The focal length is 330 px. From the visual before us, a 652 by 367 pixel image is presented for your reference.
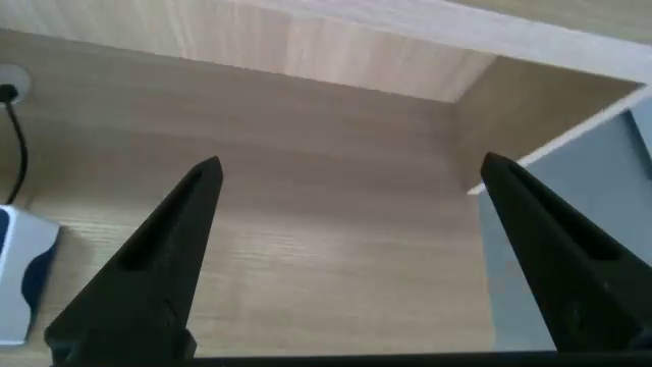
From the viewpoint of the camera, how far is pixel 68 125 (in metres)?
0.370

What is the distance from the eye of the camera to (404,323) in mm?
374

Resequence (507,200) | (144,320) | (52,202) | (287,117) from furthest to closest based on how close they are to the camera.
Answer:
(287,117) → (52,202) → (507,200) → (144,320)

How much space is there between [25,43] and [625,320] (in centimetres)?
56.5

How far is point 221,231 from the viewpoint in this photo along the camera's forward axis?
0.365m

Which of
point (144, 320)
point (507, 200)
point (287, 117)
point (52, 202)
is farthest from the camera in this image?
point (287, 117)

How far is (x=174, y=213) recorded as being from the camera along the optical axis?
88 millimetres

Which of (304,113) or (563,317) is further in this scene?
(304,113)

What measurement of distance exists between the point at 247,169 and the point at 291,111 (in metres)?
0.102

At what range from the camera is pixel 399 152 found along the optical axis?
0.454 metres

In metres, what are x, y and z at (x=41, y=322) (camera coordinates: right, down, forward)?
(-0.256, 0.129, 0.301)

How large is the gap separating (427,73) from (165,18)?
0.326 meters

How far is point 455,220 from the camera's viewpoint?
0.437 meters

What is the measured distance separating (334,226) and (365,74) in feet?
0.689

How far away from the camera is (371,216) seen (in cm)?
41.2

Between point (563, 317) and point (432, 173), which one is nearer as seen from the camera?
point (563, 317)

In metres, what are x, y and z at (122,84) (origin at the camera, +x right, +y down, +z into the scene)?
(-0.242, -0.117, 0.401)

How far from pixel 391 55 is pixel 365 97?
0.075 metres

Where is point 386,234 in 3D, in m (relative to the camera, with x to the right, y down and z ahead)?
(0.078, 0.066, 0.408)

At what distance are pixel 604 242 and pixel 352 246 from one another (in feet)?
1.061

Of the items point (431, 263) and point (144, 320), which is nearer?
point (144, 320)

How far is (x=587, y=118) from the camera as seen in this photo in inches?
11.29

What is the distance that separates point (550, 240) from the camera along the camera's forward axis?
82mm
